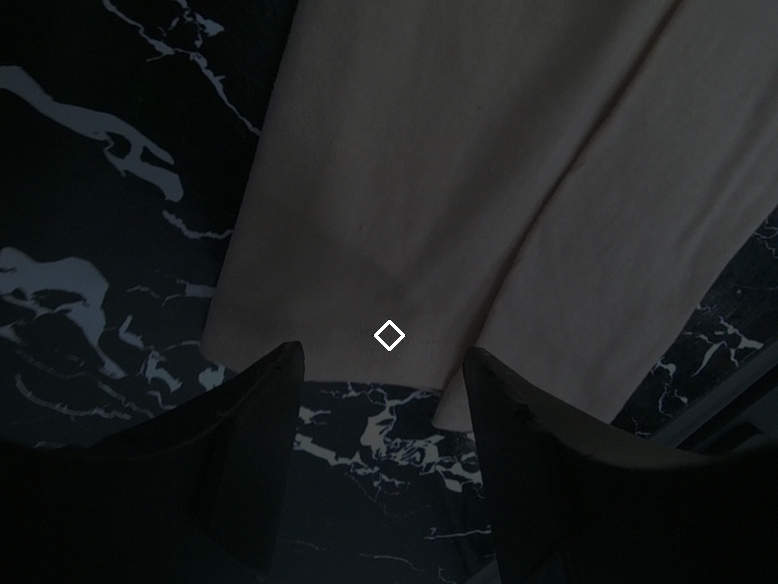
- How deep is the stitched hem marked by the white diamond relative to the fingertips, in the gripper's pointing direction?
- 2.8 centimeters
